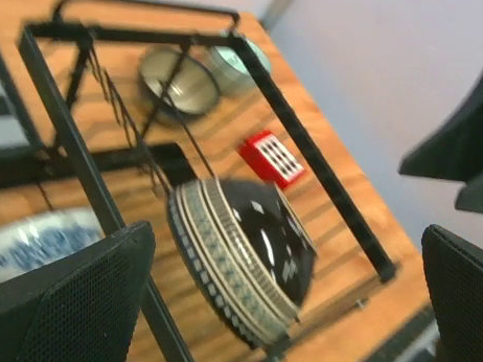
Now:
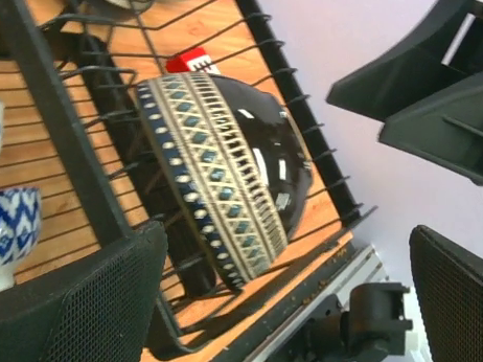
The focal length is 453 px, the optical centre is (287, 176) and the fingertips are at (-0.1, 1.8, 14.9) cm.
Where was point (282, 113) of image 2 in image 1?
[278, 203]
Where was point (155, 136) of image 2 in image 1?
[177, 236]
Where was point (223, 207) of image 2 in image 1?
[231, 285]
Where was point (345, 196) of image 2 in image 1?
[379, 254]
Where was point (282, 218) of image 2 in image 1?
[288, 287]
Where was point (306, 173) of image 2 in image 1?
[306, 248]
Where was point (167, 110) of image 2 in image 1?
[186, 215]
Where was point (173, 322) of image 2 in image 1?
out of view
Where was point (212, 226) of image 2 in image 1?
[224, 301]
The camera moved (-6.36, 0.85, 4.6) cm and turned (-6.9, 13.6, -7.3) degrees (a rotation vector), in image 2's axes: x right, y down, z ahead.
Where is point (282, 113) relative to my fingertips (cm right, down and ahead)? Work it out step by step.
In image 1: (278, 203)
Lens distortion: small
With the camera's turn undone = (278, 203) rotated by (6.9, -13.6, 7.3) degrees = (168, 140)
Shift in x = 168 − 282 = -114 px
Pixels from centre = 168 − 287 = -119 px
Depth = (focal length × move right − pixels from centre × move ahead) / shift = (453 × (-6.36) − (-119) × 4.6) / (-114) = (-2881.08 − (-547.4)) / (-114) = -2333.68 / (-114) = 20.5 cm
Right of the camera = (x − centre x) × depth / focal length = (282 − 287) × 20.5 / 453 = -0.2 cm
Down from the camera = (y − centre y) × depth / focal length = (113 − 176) × 20.5 / 453 = -2.9 cm
From the fingertips = (right, down, depth) − fingertips = (-0.2, -2.9, 20.5) − (-0.1, 1.8, 14.9) = (-0.1, -4.7, 5.6) cm
Would closing now pinch that exact spot? no
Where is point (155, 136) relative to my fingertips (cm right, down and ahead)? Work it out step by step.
In image 1: (177, 236)
Lens distortion: small
With the camera's turn undone = (177, 236) rotated by (6.9, -13.6, 7.3) degrees = (51, 161)
Shift in x = 51 − 155 = -104 px
Pixels from centre = 51 − 287 = -236 px
Depth = (focal length × move right − pixels from centre × move ahead) / shift = (453 × (-6.36) − (-236) × 4.6) / (-104) = (-2881.08 − (-1085.6)) / (-104) = -1795.48 / (-104) = 17.3 cm
Right of the camera = (x − centre x) × depth / focal length = (155 − 287) × 17.3 / 453 = -5.0 cm
Down from the camera = (y − centre y) × depth / focal length = (136 − 176) × 17.3 / 453 = -1.5 cm
From the fingertips = (right, down, depth) − fingertips = (-5.0, -1.5, 17.3) − (-0.1, 1.8, 14.9) = (-4.9, -3.3, 2.4) cm
Would closing now pinch that exact spot? no
